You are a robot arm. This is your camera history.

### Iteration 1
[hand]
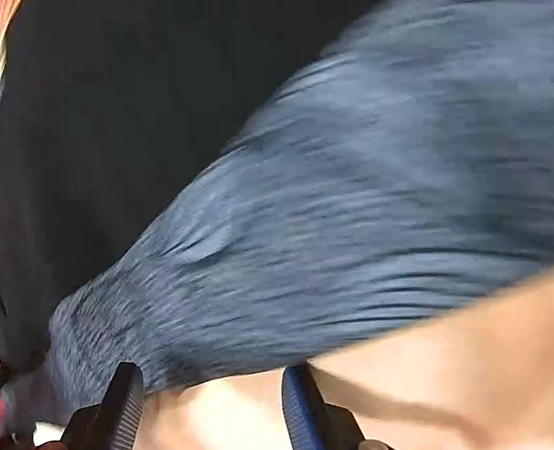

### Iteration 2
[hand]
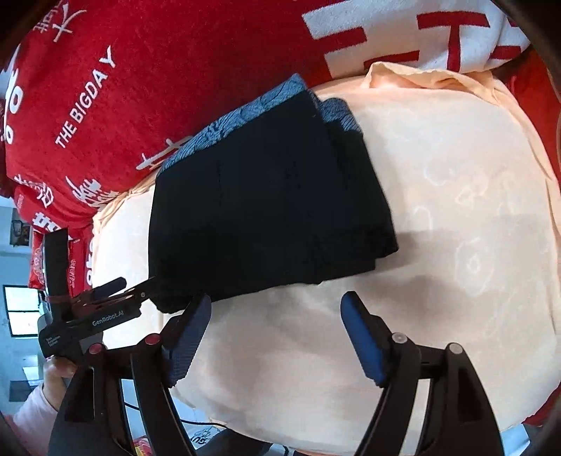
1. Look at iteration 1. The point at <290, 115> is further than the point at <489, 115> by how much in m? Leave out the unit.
0.028

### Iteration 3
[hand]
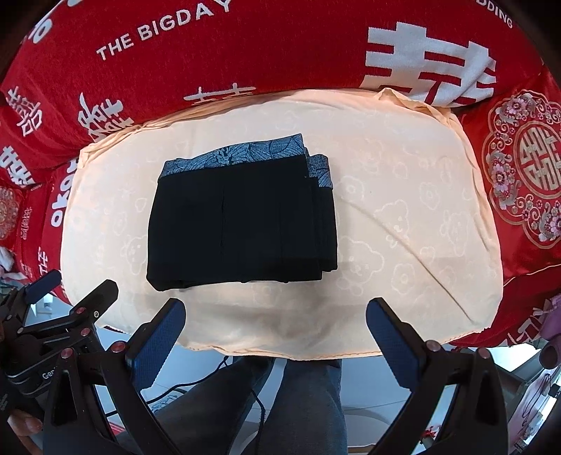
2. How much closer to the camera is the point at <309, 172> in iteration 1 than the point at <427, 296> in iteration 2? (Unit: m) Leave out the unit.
0.039
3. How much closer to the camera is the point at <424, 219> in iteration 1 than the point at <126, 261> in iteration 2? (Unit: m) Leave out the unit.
0.337
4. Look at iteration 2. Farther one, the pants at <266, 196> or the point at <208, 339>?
point at <208, 339>
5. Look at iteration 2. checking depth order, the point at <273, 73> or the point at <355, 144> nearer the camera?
point at <355, 144>
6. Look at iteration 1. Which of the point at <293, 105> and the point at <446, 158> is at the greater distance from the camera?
point at <293, 105>
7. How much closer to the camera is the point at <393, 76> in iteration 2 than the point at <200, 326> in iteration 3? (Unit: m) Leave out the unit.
0.190
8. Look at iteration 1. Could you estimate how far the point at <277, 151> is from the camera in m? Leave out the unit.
0.120
